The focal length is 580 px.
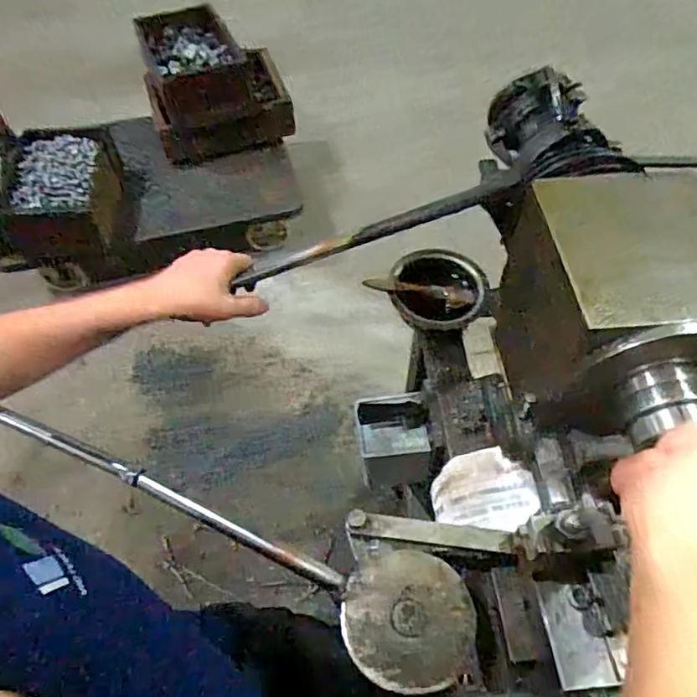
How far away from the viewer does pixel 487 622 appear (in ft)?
1.500

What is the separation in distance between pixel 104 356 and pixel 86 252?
286mm

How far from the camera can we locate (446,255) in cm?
84.5

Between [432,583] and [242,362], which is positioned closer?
[432,583]

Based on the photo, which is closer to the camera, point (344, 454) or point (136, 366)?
point (344, 454)

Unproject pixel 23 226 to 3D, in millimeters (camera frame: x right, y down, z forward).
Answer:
(-846, -318, 1517)

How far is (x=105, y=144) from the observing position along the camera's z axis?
157.2cm

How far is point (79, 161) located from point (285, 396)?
32.72 inches

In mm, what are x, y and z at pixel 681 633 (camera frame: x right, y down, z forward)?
(165, 142, 289)

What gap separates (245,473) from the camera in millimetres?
1466

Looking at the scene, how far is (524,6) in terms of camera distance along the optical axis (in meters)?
0.624

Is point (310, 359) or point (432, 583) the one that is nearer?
point (432, 583)

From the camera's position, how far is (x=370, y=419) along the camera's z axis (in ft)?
2.600

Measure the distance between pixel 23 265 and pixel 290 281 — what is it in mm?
746

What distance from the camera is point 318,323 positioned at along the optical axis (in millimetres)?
1774

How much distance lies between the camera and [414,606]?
0.448 meters

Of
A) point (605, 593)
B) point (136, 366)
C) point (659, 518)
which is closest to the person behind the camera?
point (659, 518)

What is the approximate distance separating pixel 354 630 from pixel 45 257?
1.455 m

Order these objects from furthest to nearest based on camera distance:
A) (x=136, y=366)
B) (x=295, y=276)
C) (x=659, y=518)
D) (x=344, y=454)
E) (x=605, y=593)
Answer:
(x=295, y=276), (x=136, y=366), (x=344, y=454), (x=605, y=593), (x=659, y=518)

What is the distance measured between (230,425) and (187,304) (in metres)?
1.073

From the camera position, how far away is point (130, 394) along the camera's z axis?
1.585 metres

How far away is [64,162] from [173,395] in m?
0.687

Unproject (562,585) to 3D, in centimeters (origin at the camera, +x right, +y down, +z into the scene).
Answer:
(15.8, 17.5, 43.0)
